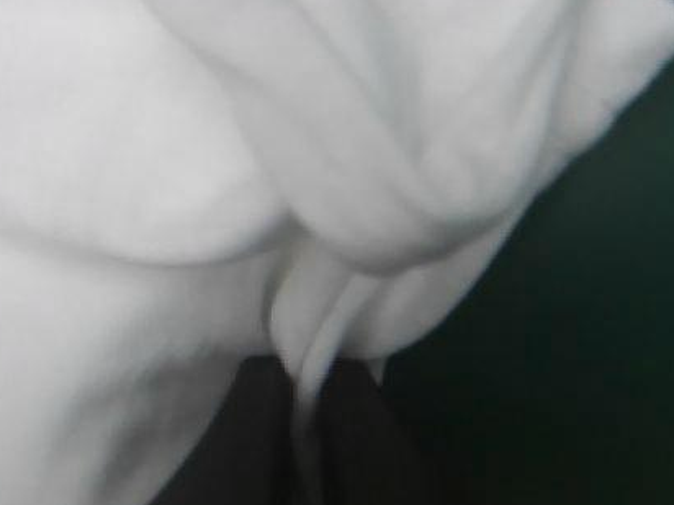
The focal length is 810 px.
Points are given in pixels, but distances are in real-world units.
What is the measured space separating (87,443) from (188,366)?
0.02m

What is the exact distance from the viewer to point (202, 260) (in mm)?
101

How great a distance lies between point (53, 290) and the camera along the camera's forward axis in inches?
4.51

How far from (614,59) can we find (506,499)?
65 mm

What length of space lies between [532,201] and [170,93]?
0.05 meters

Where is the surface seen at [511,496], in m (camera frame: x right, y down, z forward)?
(0.025, 0.036, 0.123)

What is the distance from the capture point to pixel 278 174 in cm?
9.3

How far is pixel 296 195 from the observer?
93 millimetres

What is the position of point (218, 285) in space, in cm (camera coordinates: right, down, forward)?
(-1.6, 0.5, 11.2)

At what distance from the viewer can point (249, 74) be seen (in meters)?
0.09

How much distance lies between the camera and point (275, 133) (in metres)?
0.09

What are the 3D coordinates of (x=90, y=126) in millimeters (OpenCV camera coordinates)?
(-33, -17, 107)

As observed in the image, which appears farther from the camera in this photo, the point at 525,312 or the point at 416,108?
the point at 525,312

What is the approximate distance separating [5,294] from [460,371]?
68 mm

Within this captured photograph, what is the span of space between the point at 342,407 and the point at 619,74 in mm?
52

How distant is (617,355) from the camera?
0.11 metres

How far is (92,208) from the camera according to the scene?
10.6 cm

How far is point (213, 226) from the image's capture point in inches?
3.88

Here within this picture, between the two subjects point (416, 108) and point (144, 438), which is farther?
point (144, 438)

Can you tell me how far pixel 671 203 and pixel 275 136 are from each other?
50mm

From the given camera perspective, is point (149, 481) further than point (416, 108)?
Yes
